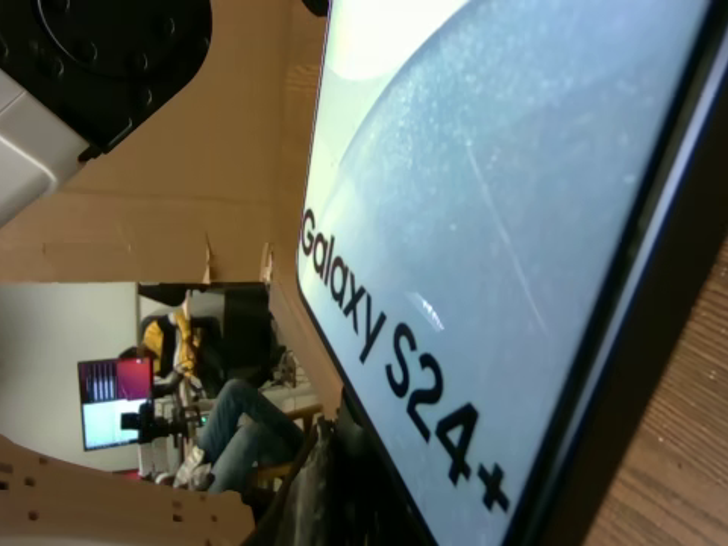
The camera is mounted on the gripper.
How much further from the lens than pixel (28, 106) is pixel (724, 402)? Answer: Approx. 0.048 metres.
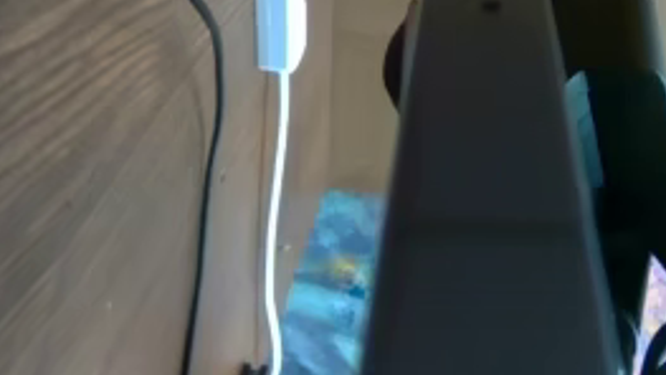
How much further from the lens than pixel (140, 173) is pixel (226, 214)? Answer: Approx. 0.167 metres.
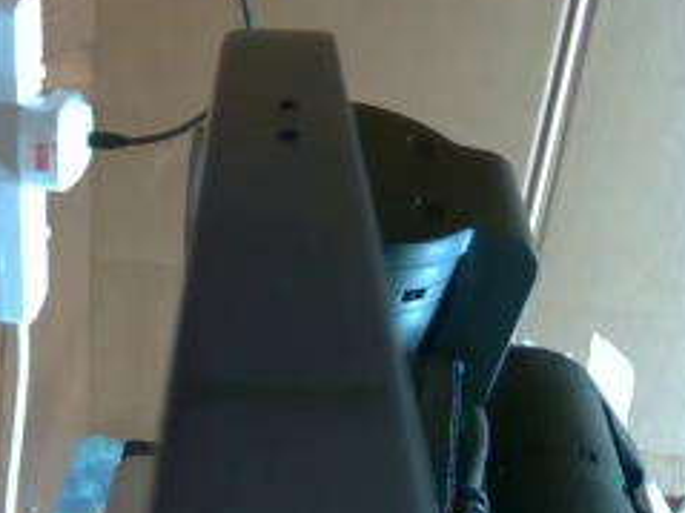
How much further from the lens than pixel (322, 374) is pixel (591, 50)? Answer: Approx. 0.836 metres.
